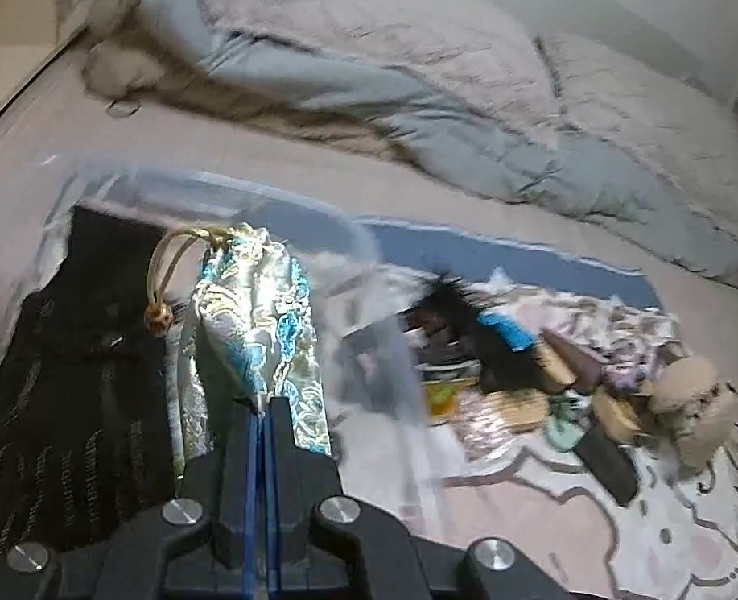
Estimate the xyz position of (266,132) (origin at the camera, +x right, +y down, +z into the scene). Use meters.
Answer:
(-0.163, -0.280, 0.781)

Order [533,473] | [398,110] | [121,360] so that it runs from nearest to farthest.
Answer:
[121,360]
[533,473]
[398,110]

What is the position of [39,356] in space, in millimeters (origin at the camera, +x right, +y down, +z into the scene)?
(-196, 36, 249)

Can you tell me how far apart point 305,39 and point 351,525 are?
784mm

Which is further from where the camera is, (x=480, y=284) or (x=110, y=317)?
(x=480, y=284)

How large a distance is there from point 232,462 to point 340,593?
3.5 centimetres

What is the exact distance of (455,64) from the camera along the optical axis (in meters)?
0.79

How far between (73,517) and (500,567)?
21.3cm

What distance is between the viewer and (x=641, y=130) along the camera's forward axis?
36.77 inches

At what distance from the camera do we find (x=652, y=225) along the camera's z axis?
3.166ft

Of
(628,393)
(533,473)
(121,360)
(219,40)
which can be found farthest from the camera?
(219,40)

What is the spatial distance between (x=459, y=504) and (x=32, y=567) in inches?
17.56

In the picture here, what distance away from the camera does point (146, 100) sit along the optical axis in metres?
0.72

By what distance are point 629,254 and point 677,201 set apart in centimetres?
23.8

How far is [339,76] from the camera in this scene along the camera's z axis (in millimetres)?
728

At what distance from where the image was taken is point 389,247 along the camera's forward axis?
0.67 metres

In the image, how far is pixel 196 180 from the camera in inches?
13.59

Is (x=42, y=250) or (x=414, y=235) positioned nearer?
(x=42, y=250)

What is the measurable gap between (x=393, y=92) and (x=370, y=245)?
1.640 feet

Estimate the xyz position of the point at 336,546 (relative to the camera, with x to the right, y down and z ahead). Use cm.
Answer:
(-0.4, 4.1, 7.6)

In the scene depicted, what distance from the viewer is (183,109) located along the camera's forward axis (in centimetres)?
74.2

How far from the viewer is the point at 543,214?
901 millimetres
